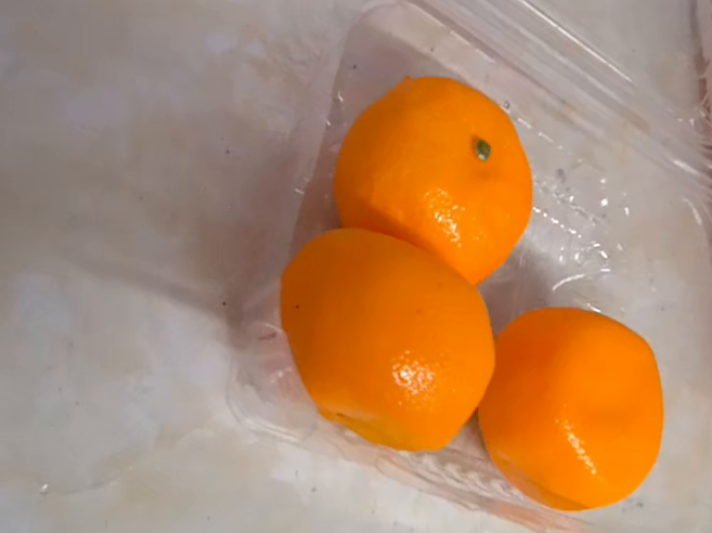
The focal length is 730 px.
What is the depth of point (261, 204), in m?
0.267
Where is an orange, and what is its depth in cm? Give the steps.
Location: (390, 333)
Edge pixels: (281, 285), (483, 391)
Size in pixels = sqrt((483 - 281)^2 + (391 - 285)^2) = 228 px
Real size: about 7.1 cm
Depth = focal length * real size / size in pixels = 730 * 7.1 / 228 = 22.7 cm
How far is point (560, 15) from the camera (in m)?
0.376
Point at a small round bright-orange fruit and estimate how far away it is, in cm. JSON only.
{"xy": [570, 410], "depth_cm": 26.5}
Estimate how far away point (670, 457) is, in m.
0.365
